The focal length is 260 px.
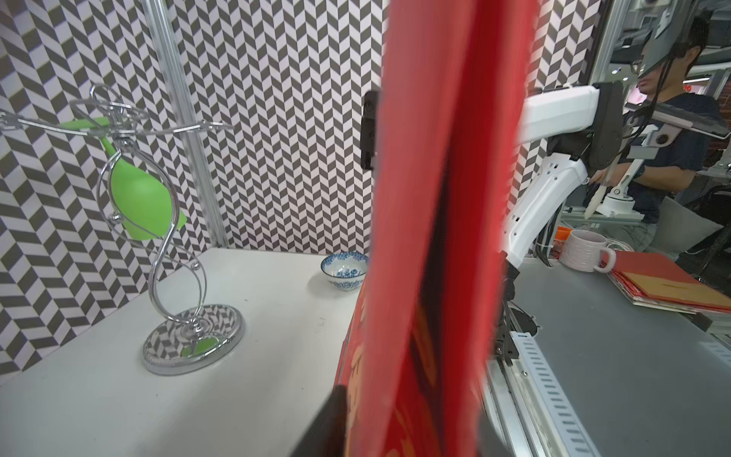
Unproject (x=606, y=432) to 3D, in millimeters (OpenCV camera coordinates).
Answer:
(298, 239, 350)

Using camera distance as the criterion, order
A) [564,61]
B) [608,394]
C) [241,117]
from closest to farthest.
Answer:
[608,394]
[564,61]
[241,117]

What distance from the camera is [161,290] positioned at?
1.902 ft

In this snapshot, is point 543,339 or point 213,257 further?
point 213,257

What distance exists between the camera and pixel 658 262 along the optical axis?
715mm

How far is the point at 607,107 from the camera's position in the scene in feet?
1.205

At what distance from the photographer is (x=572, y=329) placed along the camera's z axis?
1.695ft

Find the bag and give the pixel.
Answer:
(415, 198)

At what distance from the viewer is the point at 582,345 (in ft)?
1.585

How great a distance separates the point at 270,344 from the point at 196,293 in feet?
0.837

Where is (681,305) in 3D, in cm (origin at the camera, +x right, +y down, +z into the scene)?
(64.3, 12.0, 56.0)

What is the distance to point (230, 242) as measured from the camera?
83.8 cm

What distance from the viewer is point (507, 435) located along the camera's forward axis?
1.133 feet

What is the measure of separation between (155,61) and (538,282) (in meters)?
1.051

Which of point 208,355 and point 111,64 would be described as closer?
point 208,355

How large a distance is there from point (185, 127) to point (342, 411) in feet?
1.528

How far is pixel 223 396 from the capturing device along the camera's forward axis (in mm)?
374

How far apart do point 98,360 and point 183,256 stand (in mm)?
326
